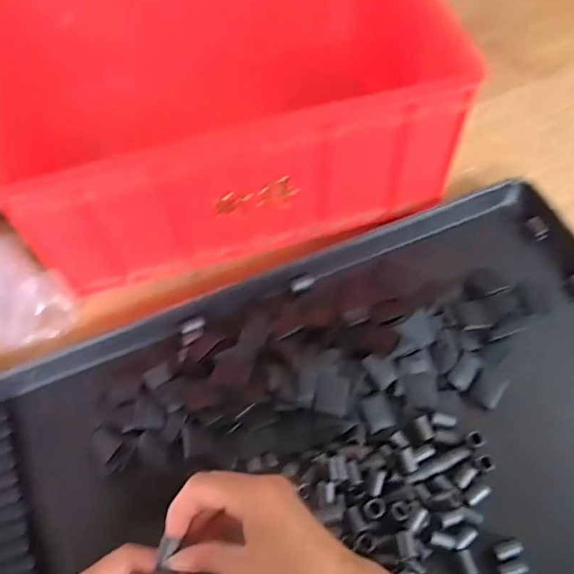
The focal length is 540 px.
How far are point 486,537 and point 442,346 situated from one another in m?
0.164

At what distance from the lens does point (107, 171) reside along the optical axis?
44.9 centimetres

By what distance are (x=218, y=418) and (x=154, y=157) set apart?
212 millimetres

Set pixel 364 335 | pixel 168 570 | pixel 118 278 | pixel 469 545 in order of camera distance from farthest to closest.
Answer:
pixel 118 278
pixel 364 335
pixel 469 545
pixel 168 570

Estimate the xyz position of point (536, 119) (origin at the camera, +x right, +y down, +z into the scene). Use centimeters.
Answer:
(27.5, -17.6, 63.6)

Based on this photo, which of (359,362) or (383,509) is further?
(359,362)

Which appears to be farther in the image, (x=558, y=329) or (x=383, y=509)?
(x=558, y=329)

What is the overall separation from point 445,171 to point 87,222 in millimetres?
334

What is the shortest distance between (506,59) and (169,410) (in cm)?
56.0

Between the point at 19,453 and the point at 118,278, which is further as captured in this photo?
the point at 118,278

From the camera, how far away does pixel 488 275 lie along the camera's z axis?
525mm

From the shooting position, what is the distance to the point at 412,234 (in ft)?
1.847

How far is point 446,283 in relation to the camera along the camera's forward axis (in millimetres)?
524

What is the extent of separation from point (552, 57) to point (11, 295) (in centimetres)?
64.9

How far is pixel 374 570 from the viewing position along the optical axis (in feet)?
1.003

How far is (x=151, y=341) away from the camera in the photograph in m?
0.518

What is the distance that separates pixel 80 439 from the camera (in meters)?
0.452

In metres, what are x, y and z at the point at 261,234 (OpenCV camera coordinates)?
(-0.025, -0.046, 0.553)

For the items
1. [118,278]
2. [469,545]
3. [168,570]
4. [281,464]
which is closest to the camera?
[168,570]

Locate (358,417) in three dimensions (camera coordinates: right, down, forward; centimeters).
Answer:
(6.0, 11.2, 43.9)

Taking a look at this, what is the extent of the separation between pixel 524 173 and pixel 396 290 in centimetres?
20.2

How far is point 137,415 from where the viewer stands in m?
0.458

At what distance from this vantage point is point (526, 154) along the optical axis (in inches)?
23.88
